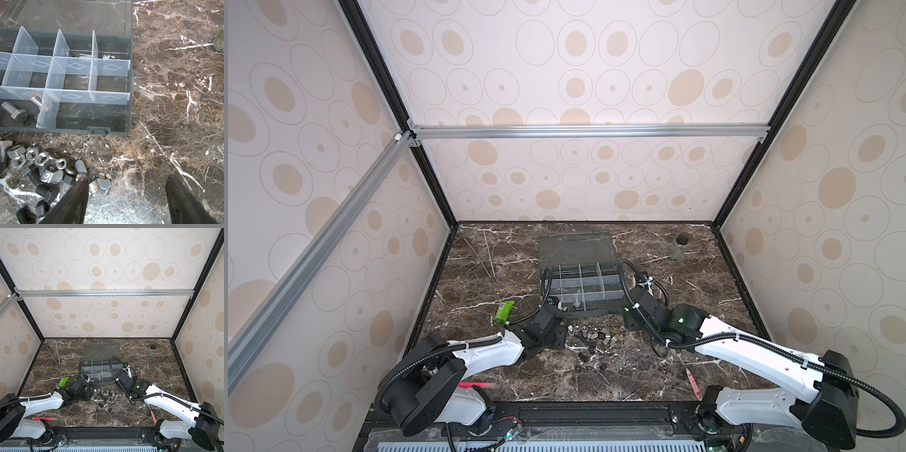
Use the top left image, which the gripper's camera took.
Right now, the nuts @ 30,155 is 22.8 cm from the gripper tips.
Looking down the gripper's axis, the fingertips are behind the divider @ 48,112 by 13.8 cm.
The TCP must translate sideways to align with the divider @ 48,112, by 13.9 cm left.
